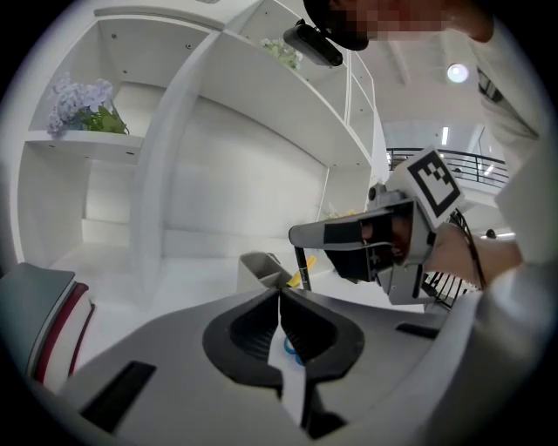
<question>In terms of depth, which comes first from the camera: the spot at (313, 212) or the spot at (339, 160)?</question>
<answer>The spot at (339, 160), by the look of it.</answer>
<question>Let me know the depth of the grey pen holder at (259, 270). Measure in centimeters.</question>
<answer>32.3 cm from the camera.</answer>
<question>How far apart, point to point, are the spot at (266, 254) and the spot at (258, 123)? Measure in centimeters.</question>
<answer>47.1 cm</answer>
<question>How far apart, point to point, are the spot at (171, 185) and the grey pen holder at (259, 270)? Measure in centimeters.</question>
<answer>Best guess: 35.2 cm.</answer>
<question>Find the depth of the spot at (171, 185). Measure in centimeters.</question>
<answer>Looks like 31.4 cm.</answer>
